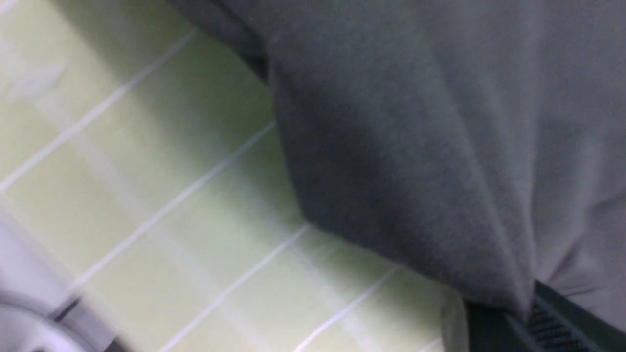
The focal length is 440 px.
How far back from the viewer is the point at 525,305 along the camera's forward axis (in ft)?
0.30

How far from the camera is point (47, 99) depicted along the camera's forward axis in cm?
18.5

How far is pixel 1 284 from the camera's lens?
195mm

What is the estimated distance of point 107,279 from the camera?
20.3 centimetres

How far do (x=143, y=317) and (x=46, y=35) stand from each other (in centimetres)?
12.9

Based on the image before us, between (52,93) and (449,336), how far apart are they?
0.18 meters

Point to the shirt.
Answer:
(416, 147)

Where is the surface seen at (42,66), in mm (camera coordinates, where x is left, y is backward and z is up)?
(114, -182, 48)

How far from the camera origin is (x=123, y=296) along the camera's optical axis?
0.21 meters

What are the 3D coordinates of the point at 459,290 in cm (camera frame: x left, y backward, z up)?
(-3.0, -9.8, -2.3)

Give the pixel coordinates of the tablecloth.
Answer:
(171, 195)

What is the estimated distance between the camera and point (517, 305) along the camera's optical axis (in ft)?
0.30

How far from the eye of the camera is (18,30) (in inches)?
7.00

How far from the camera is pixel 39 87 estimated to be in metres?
0.18
